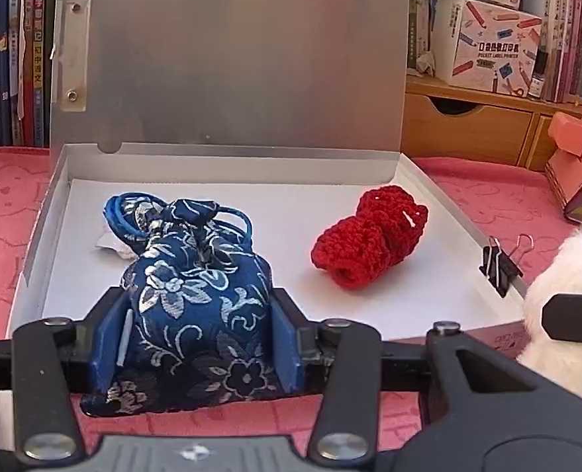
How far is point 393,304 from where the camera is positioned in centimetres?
31.2

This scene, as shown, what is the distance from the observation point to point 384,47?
1.398 ft

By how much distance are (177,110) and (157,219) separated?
254 millimetres

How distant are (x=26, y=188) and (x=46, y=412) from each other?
33.9 cm

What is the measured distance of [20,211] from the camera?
1.065ft

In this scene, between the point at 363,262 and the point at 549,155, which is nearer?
the point at 363,262

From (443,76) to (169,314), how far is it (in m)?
0.468

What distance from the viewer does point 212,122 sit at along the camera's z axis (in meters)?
0.408

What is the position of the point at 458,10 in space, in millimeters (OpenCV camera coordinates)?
(184, -226, 459)

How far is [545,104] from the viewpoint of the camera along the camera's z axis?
20.71 inches

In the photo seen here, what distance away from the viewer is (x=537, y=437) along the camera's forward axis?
6.4 cm

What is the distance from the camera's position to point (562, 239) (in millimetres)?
440

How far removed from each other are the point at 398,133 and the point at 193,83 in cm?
19.5

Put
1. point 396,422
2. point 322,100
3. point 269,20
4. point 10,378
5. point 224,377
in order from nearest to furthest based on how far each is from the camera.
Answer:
1. point 10,378
2. point 224,377
3. point 396,422
4. point 269,20
5. point 322,100

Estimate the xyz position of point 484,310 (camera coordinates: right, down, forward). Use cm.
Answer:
(13.2, 5.2, 31.5)

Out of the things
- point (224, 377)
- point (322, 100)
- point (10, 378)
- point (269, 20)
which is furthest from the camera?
point (322, 100)

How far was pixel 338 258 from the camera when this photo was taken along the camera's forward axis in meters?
0.299

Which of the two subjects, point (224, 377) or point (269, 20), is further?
point (269, 20)

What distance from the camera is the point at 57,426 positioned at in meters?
0.063

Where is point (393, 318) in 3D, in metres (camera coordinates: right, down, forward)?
(0.064, 0.052, 0.300)

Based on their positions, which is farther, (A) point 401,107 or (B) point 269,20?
(A) point 401,107

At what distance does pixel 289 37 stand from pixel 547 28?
13.18 inches

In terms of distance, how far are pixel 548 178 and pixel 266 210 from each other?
0.369m
